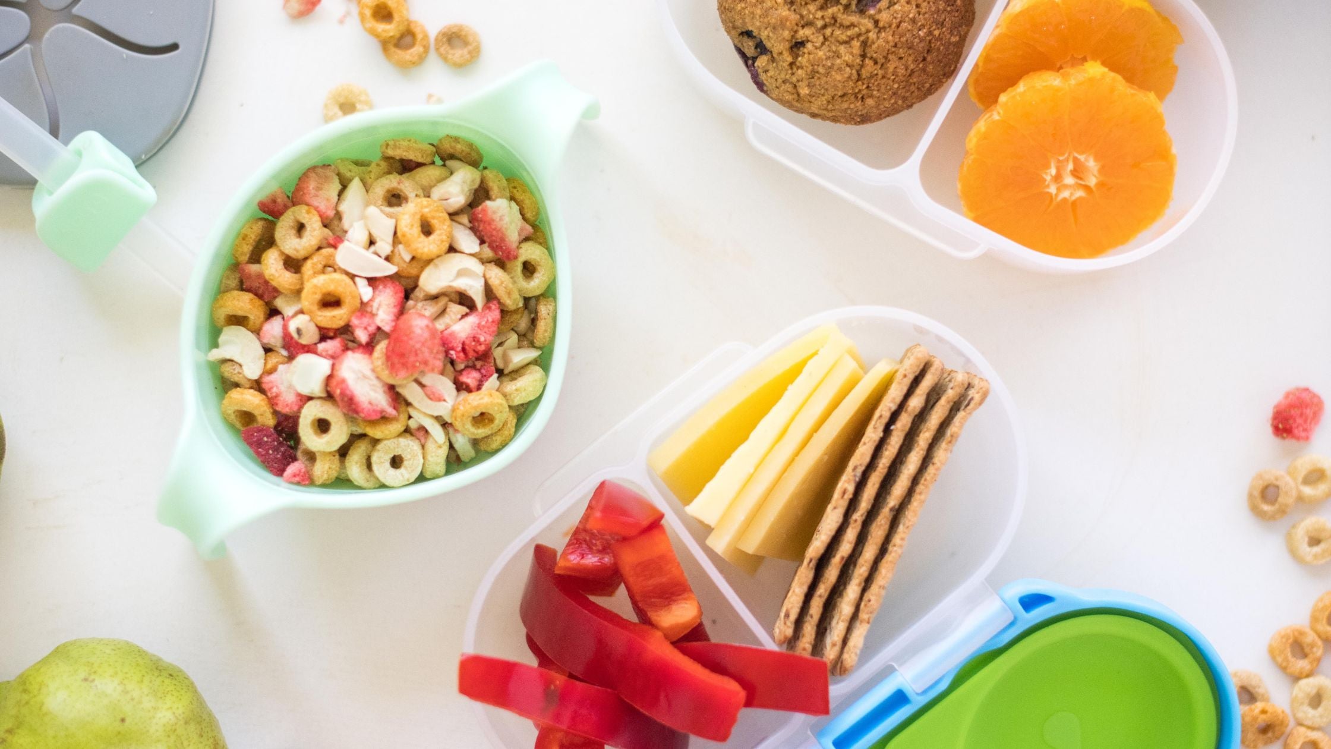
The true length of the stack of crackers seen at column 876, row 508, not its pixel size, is 73mm.
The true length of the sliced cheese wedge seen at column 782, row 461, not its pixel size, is 57mm.
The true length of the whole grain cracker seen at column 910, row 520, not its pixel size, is 75mm.
